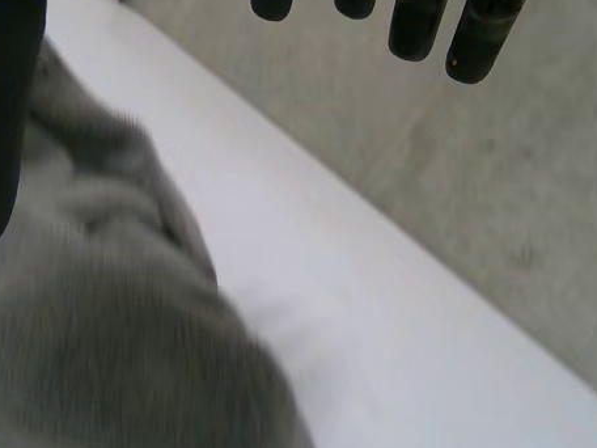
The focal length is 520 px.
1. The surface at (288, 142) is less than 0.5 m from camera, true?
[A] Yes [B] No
B
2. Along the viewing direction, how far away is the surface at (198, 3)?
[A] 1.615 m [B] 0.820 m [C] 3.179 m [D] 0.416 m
B
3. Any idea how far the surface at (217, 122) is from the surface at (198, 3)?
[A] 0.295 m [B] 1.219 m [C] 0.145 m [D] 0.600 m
A
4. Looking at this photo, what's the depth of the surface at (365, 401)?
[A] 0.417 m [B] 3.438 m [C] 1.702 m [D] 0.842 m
A
